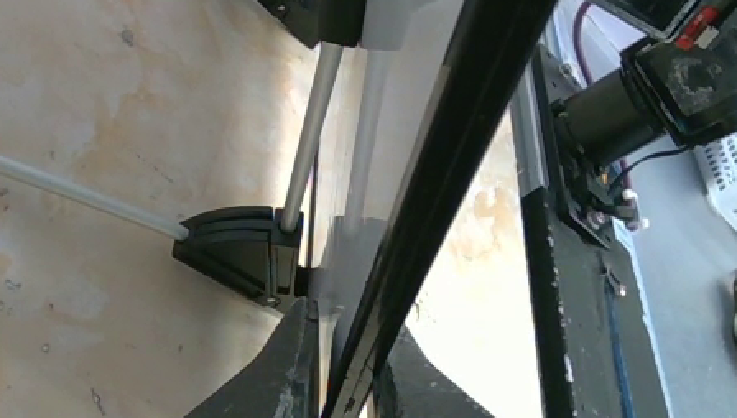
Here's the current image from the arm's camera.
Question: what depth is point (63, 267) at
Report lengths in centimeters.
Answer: Around 20.1 cm.

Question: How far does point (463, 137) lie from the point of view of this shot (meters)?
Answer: Estimated at 0.067 m.

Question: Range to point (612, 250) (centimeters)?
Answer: The depth is 53.4 cm.

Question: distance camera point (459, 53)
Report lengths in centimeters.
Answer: 6.2 cm or so.

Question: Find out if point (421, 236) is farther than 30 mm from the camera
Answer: yes

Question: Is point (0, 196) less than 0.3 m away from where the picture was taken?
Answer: yes

